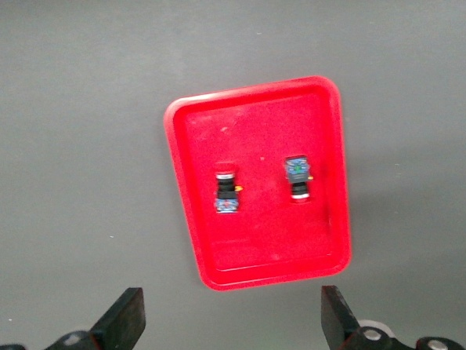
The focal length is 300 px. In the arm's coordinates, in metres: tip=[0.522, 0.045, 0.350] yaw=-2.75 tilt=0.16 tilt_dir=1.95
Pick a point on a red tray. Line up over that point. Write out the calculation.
Red tray: at (279, 239)
Spot straight below the gripper: (247, 176)
Error right in the picture: about 0.054 m
Error up in the picture: about -0.115 m
Picture right, in the arm's axes = (cos(yaw), sin(yaw)) = (cos(-2.75), sin(-2.75)) = (-0.924, -0.382)
Picture up, in the arm's axes = (-sin(yaw), cos(yaw)) = (0.382, -0.924)
Move = error right * picture right + error up * picture up = 0.054 * (-0.924, -0.382) + (-0.115) * (0.382, -0.924) = (-0.094, 0.086) m
New position = tip + move = (0.522, 0.045) + (-0.094, 0.086) = (0.428, 0.131) m
Distance to move = sqrt((-0.094)^2 + 0.086^2) = 0.127 m
Lined up before moving (within 0.02 m)? 0.127 >= 0.02, so no
